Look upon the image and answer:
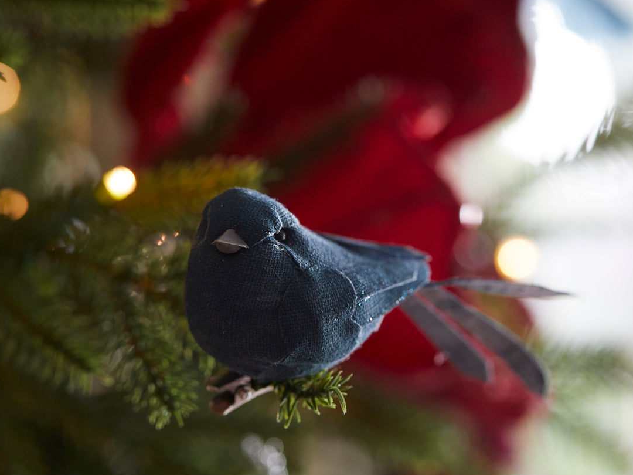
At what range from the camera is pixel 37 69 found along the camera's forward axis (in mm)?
432

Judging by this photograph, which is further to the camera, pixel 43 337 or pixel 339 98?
pixel 339 98

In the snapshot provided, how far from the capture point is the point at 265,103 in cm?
41

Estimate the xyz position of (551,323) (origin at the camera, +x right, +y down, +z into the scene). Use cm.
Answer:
(32, 12, 72)

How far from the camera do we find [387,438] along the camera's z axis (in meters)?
0.36

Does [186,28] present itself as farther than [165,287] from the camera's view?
Yes

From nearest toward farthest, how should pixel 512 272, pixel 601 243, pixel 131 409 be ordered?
pixel 131 409, pixel 512 272, pixel 601 243

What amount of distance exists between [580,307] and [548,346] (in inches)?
19.7

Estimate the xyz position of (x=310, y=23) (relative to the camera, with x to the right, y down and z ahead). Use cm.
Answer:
(0, -16, 39)

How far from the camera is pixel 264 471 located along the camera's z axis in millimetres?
372

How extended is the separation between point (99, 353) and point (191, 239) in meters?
0.08

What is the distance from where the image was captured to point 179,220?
0.25m

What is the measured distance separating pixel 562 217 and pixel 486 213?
0.26 meters

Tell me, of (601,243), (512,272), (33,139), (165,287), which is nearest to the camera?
(165,287)

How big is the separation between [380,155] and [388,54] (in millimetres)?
97

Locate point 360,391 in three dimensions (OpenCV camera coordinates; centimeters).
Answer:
(3, 11, 38)

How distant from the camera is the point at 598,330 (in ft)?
2.51

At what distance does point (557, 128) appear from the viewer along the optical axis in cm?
41

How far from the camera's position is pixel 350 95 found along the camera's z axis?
386mm

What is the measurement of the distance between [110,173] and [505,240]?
0.99ft

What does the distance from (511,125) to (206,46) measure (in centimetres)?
25

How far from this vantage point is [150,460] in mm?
346

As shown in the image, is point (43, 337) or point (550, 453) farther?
point (550, 453)
